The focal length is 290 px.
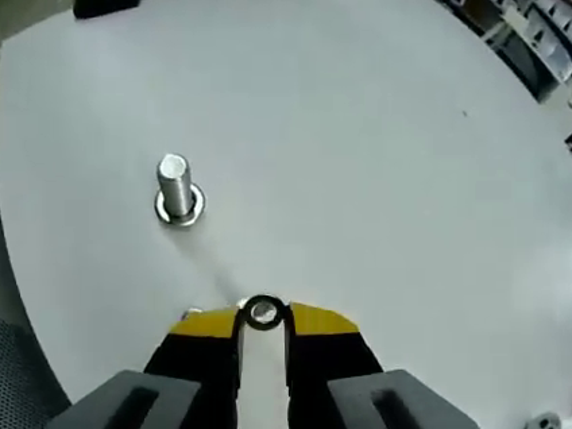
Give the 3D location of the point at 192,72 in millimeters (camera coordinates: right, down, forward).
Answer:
(-99, -153, 267)

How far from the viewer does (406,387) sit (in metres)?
0.057

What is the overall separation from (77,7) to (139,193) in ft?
1.130

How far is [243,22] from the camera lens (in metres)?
0.328

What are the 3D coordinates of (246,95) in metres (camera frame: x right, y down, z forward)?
(-0.039, -0.122, 0.272)

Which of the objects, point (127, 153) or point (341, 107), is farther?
point (341, 107)

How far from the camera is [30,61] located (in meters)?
0.217

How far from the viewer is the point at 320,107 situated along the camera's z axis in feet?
0.956

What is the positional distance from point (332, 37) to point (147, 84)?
27.9 centimetres

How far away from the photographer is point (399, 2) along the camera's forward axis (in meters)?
0.546

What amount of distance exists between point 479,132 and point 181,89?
0.446 m

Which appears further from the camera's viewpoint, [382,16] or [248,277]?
[382,16]

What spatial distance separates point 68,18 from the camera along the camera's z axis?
260 mm

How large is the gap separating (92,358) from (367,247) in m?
0.236

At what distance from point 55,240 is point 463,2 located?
193.43 inches

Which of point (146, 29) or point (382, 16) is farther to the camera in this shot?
point (382, 16)

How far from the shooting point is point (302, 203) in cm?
24.1

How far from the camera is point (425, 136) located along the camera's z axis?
12.77 inches

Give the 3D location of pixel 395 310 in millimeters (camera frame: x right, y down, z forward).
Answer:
(96, 85, 226)

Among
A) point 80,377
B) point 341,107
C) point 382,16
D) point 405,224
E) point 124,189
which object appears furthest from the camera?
point 382,16

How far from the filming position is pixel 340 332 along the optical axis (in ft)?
0.287

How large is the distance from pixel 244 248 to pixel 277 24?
323 millimetres

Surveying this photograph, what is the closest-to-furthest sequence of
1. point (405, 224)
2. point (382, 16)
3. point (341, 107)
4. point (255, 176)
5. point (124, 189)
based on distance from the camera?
point (124, 189) → point (255, 176) → point (405, 224) → point (341, 107) → point (382, 16)
